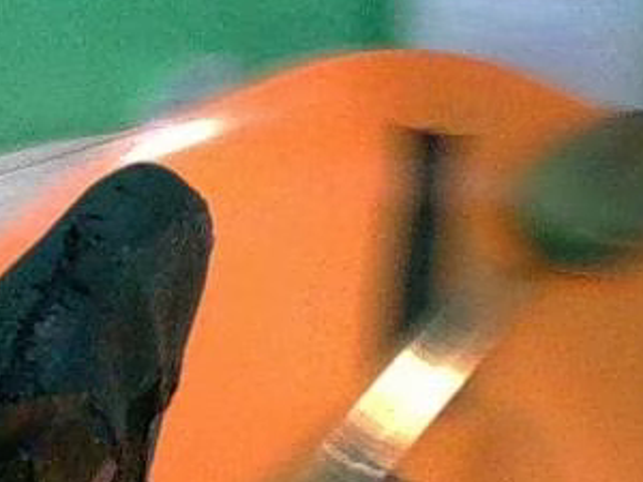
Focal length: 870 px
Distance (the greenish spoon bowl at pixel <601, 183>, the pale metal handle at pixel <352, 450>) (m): 0.092
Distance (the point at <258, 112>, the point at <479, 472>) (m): 0.113
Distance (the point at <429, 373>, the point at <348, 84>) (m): 0.093
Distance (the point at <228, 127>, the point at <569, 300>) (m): 0.099
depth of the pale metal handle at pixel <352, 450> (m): 0.176
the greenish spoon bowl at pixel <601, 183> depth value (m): 0.212
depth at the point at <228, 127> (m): 0.232
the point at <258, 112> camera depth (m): 0.236
